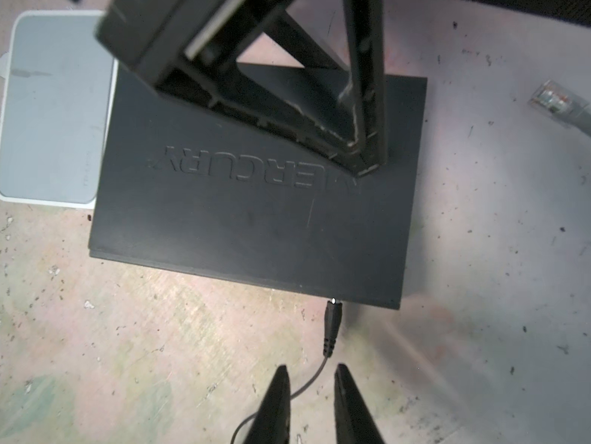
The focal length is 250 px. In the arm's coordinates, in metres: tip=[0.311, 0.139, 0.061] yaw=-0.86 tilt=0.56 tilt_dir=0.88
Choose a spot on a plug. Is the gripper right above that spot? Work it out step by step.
Plug: at (333, 323)
Where the gripper would land: (314, 335)
Gap right in the picture ≈ 0.011 m
Gap up in the picture ≈ 0.008 m
Picture right, in the arm's axes = (cos(yaw), sin(yaw)) = (cos(-0.86), sin(-0.86)) = (0.652, -0.758)
Picture up, in the arm's axes = (-sin(yaw), cos(yaw)) = (0.758, 0.652)
Move = gap right × picture right + gap up × picture up = 0.011 × (0.652, -0.758) + 0.008 × (0.758, 0.652) = (0.013, -0.003) m
Goal = tip + move = (0.311, 0.139) + (0.013, -0.003) = (0.324, 0.136) m
Distance to move = √(0.013² + (-0.003)²) = 0.013 m
Lined up (within 0.02 m)? 0.013 < 0.02, so yes
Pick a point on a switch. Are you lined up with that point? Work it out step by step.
Switch: at (254, 232)
Where the gripper would land: (314, 335)
Gap right in the picture ≈ -0.028 m
Gap up in the picture ≈ 0.053 m
Picture right, in the arm's axes = (cos(yaw), sin(yaw)) = (cos(-0.86), sin(-0.86)) = (0.652, -0.758)
Picture up, in the arm's axes = (-sin(yaw), cos(yaw)) = (0.758, 0.652)
Move = gap right × picture right + gap up × picture up = -0.028 × (0.652, -0.758) + 0.053 × (0.758, 0.652) = (0.022, 0.056) m
Goal = tip + move = (0.311, 0.139) + (0.022, 0.056) = (0.333, 0.195) m
Distance to move = √(0.022² + 0.056²) = 0.060 m
Lined up (within 0.02 m)? 0.060 ≥ 0.02, so no
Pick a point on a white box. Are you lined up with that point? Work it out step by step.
White box: at (47, 114)
Where the gripper would land: (314, 335)
Gap right in the picture ≈ -0.173 m
Gap up in the picture ≈ 0.129 m
Picture right, in the arm's axes = (cos(yaw), sin(yaw)) = (cos(-0.86), sin(-0.86)) = (0.652, -0.758)
Picture up, in the arm's axes = (-sin(yaw), cos(yaw)) = (0.758, 0.652)
Move = gap right × picture right + gap up × picture up = -0.173 × (0.652, -0.758) + 0.129 × (0.758, 0.652) = (-0.015, 0.215) m
Goal = tip + move = (0.311, 0.139) + (-0.015, 0.215) = (0.296, 0.354) m
Distance to move = √((-0.015)² + 0.215²) = 0.216 m
Lined up (within 0.02 m)? 0.216 ≥ 0.02, so no
